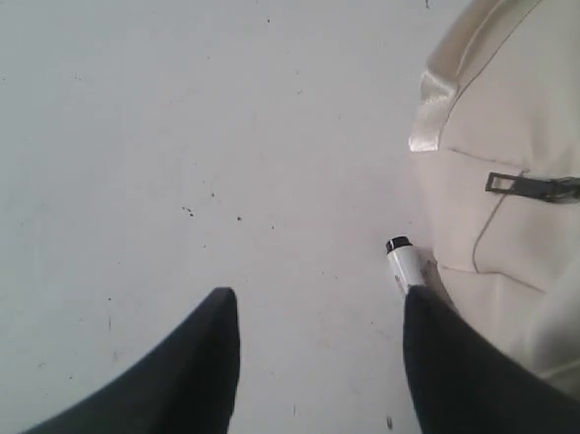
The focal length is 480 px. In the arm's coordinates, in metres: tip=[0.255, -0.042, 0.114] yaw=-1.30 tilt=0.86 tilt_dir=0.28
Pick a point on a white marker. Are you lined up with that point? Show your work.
White marker: pixel (401, 266)
Where the gripper would land if it went straight down: (319, 384)
Error right in the picture ≈ 0.039 m
Error up in the picture ≈ 0.051 m
Picture right, in the arm's axes = (cos(yaw), sin(yaw)) = (cos(-1.30), sin(-1.30)) = (0.267, -0.964)
Picture up, in the arm's axes = (-sin(yaw), cos(yaw)) = (0.964, 0.267)
Move = error right * picture right + error up * picture up = 0.039 * (0.267, -0.964) + 0.051 * (0.964, 0.267) = (0.060, -0.024) m
New position = tip + move = (0.255, -0.042) + (0.060, -0.024) = (0.315, -0.066) m
Distance to move = sqrt(0.060^2 + (-0.024)^2) = 0.065 m
Lined up (within 0.02 m)? 0.065 >= 0.02, so no
